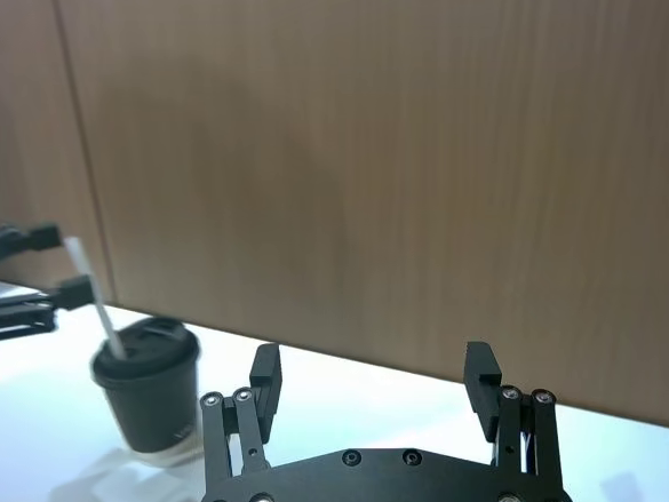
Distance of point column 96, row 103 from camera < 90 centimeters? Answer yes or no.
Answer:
Yes
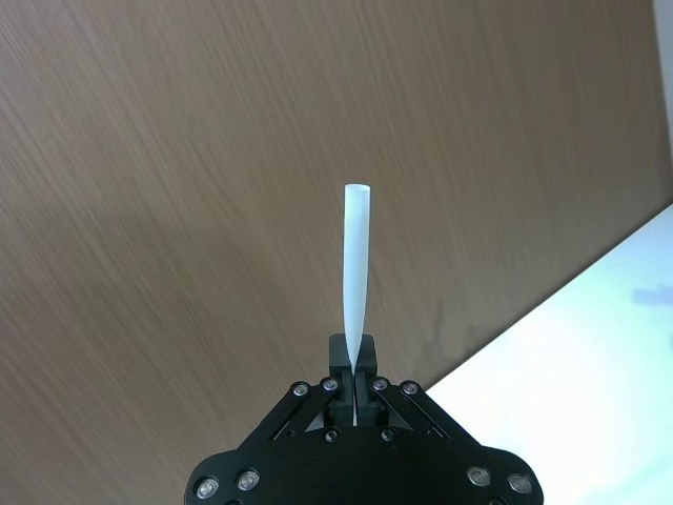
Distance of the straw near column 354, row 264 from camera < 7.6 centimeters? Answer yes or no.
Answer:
No
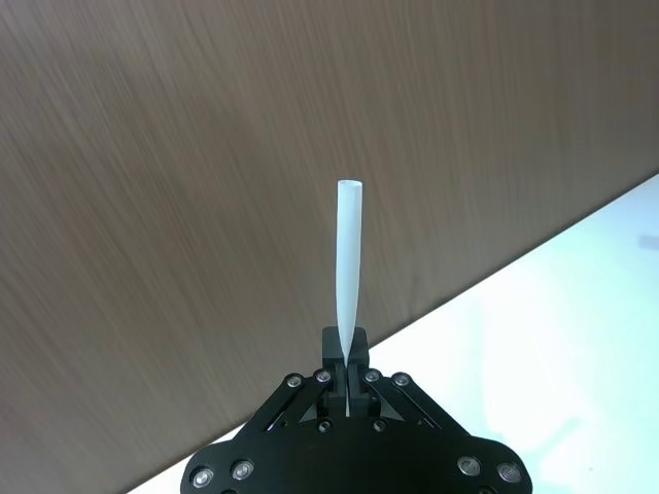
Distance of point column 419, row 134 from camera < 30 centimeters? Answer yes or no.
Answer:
No
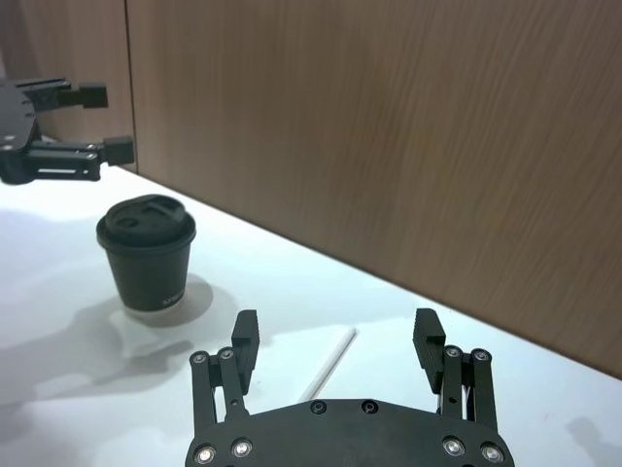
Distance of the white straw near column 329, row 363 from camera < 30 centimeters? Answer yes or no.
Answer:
No
